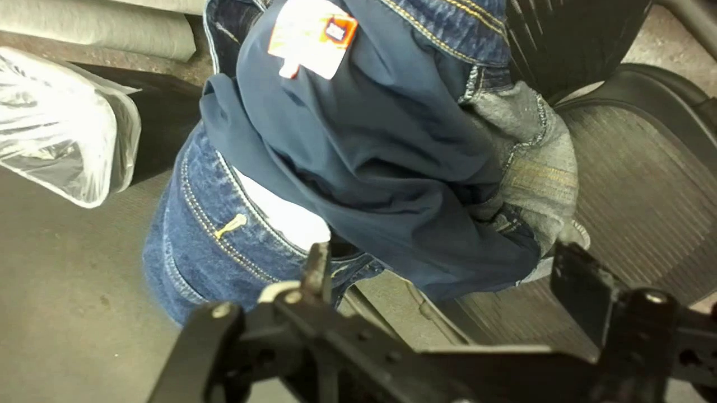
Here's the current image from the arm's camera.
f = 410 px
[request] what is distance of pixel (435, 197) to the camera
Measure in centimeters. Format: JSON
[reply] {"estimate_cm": 28.2}
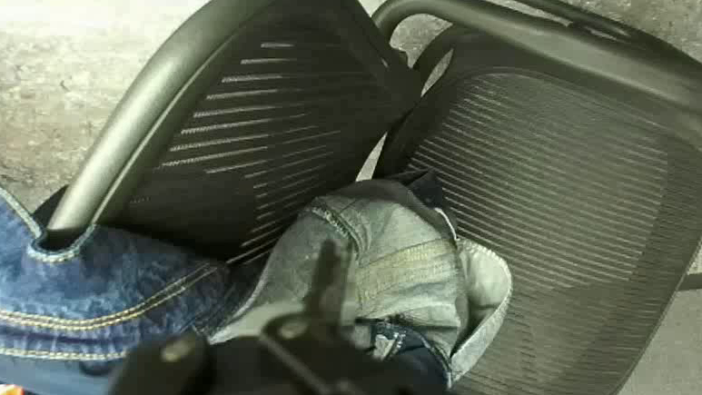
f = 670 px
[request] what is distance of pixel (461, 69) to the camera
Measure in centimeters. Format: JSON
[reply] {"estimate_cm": 78.2}
